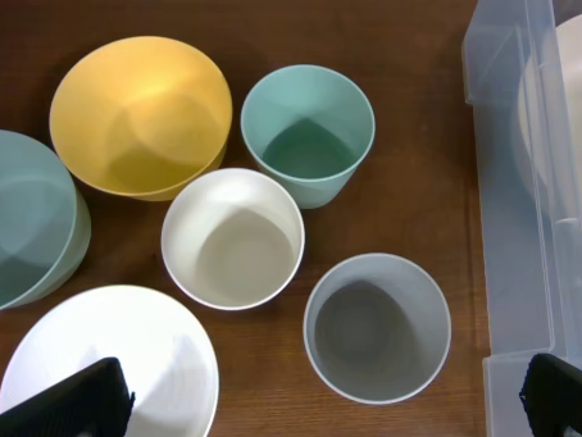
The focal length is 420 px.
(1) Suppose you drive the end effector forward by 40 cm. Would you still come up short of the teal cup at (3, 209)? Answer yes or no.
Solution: no
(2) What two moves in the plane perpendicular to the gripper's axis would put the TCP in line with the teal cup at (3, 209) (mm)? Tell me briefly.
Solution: Go 236 mm to the left and 44 mm down.
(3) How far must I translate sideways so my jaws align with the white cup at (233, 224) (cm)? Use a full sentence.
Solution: Taken left-right from the claw, the white cup at (233, 224) is located 6.8 cm to the left.
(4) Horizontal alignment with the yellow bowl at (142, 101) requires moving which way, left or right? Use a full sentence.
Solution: In this image, the yellow bowl at (142, 101) sits on the gripper's left.
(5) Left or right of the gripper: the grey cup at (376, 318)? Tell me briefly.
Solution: The grey cup at (376, 318) lies to the gripper's right.
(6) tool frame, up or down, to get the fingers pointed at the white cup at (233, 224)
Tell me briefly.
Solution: Go down.
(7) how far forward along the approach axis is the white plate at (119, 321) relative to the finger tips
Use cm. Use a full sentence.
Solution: Counting only the direction the gripper points, the white plate at (119, 321) is ahead of the jaw tips by 14.4 cm.
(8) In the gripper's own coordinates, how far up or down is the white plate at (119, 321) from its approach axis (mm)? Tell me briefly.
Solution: The gripper should go 97 mm down.
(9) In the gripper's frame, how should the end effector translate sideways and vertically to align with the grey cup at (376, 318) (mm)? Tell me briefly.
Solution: It's 32 mm to the right and 111 mm down.
